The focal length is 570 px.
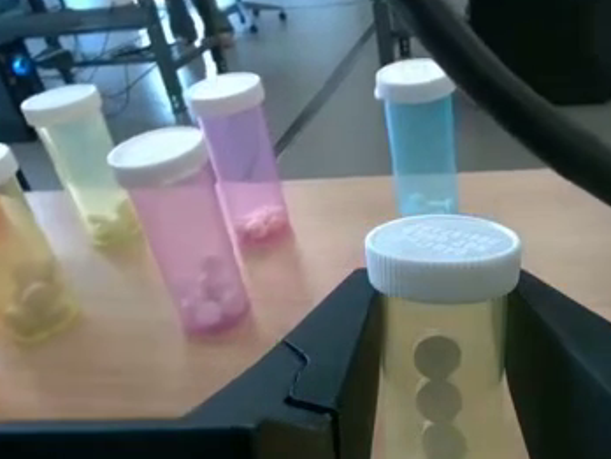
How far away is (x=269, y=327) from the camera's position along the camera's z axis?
188 mm

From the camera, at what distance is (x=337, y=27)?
153.85 inches

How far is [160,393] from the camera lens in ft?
0.575

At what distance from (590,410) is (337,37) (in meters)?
3.871

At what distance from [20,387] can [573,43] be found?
2.424 m

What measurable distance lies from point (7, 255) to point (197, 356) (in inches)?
2.63

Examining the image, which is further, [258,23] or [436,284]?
[258,23]

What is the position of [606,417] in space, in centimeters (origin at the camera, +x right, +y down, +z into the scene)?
(3.5, 2.2, 6.3)

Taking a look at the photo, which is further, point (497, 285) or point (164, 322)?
point (164, 322)

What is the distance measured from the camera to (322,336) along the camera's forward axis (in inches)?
3.10

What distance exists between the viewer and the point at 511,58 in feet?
7.466

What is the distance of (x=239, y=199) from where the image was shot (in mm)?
228

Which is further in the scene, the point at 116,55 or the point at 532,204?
the point at 116,55

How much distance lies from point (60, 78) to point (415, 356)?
3.877 metres

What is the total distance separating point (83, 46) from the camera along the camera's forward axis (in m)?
3.472

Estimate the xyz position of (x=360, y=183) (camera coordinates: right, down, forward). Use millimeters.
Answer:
(26, -21, 259)

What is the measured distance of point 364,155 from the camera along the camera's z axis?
225.0 centimetres
